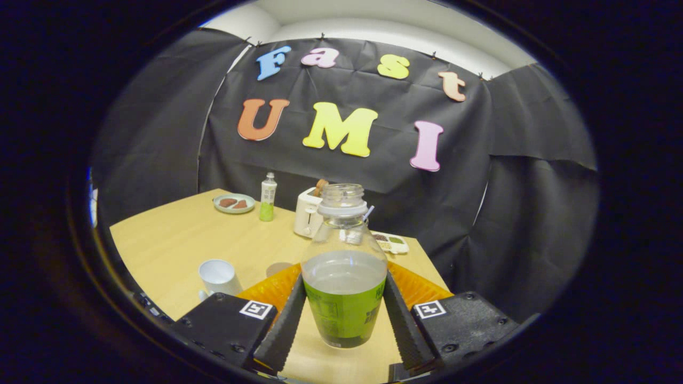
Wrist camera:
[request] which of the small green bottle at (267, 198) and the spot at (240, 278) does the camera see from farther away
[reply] the small green bottle at (267, 198)
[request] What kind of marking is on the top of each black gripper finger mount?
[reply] A square black-and-white marker
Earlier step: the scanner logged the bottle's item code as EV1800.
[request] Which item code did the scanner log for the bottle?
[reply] The scanner logged the item code EV1800.
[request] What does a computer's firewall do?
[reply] A firewall monitors network traffic and blocks connections that are not allowed.
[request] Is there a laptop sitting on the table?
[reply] No, there is no laptop on the table.
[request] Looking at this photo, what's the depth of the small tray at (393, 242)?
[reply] approximately 0.672 m
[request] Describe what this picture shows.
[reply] A gripper holds an open clear bottle with a green label above a wooden table with a mug, a plate of food and a toaster, while colorful letters hang on a black backdrop.
